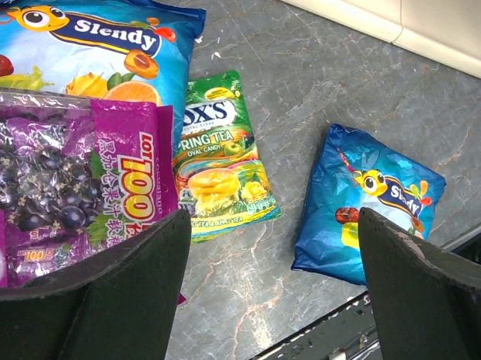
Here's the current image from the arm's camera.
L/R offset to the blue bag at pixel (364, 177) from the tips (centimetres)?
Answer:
It's 10.9 centimetres to the right.
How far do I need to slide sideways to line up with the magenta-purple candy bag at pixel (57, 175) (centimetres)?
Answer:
My estimate is 13.2 centimetres to the left.
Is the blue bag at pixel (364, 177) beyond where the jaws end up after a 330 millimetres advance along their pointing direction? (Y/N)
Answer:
N.
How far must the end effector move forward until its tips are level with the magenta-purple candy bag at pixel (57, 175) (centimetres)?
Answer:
About 5.0 centimetres along the axis.
